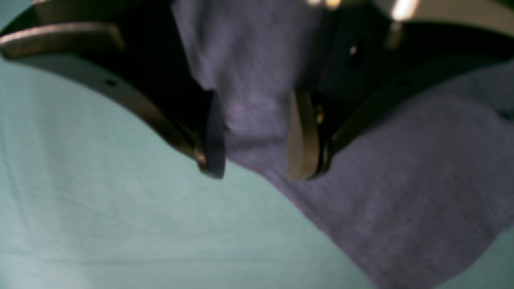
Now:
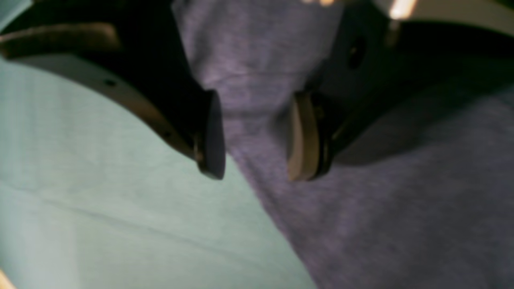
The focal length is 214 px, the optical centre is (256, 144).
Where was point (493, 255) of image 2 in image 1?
[479, 211]
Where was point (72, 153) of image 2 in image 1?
[66, 201]
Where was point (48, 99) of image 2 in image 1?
[20, 148]
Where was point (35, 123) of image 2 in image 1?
[7, 177]
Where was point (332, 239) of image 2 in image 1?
[364, 225]
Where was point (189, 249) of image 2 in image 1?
[230, 264]
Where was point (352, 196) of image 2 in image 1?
[375, 189]
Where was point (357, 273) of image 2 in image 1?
[386, 245]
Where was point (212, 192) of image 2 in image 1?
[246, 209]
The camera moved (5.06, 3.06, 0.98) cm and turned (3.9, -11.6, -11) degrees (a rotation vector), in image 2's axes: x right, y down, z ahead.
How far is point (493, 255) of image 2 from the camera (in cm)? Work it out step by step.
Match in image 1: (479, 211)
Lens distortion: too large to triangulate
Depth by eye ≈ 9.8 cm
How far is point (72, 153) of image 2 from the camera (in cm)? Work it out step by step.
Match in image 1: (66, 201)
Lens distortion: small
With the camera's turn undone = (66, 201) rotated by (-3.9, 11.6, 11) degrees = (123, 179)
Parallax in x = 123 − 72 = 51 px
Pixels from centre = 123 − 256 = -133 px
Depth = (focal length × move right − pixels from centre × move ahead) ÷ parallax = (214 × 5.06 − (-133) × 0.98) ÷ 51 = (1082.84 − (-130.34)) ÷ 51 = 1213.18 ÷ 51 = 23.8 cm
